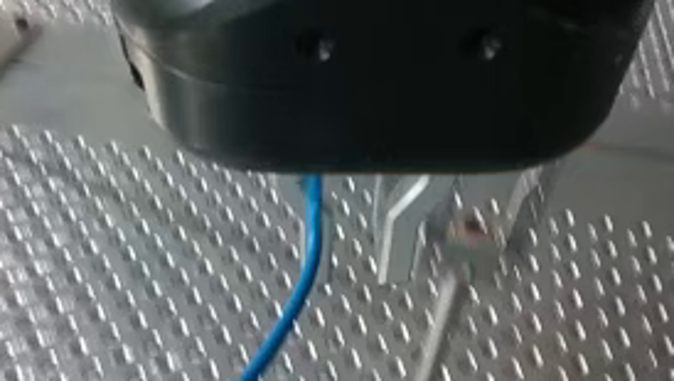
From this vantage point, how far off is the post @ (434, 337)?
A. 15 cm B. 26 cm
B. 26 cm
Estimate the camera's range to the spot at (119, 57).
A. 72 cm B. 50 cm
B. 50 cm
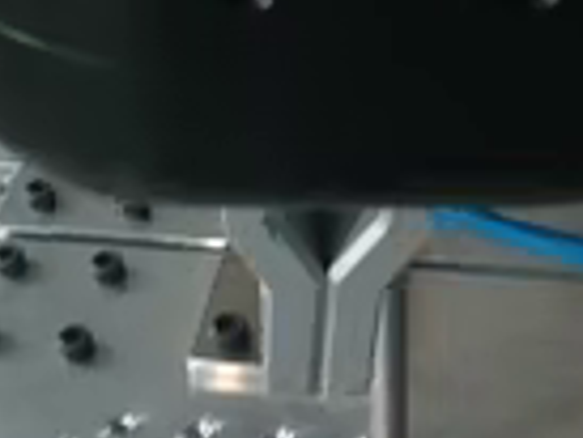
From this vantage point, how far off is the spot at (78, 418)?
A. 11 cm B. 33 cm C. 19 cm
B. 33 cm
Estimate the camera's range to the spot at (210, 325).
A. 34 cm B. 12 cm C. 20 cm D. 7 cm
A. 34 cm
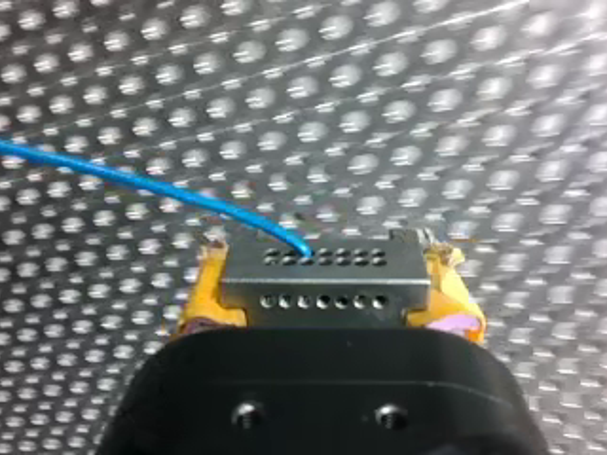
From this vantage point, how far off is the grey connector @ (323, 285)?
A. 3 cm B. 6 cm C. 21 cm D. 12 cm
D. 12 cm
Estimate the camera's range to the spot at (425, 370).
A. 35 cm B. 17 cm C. 8 cm D. 72 cm
C. 8 cm
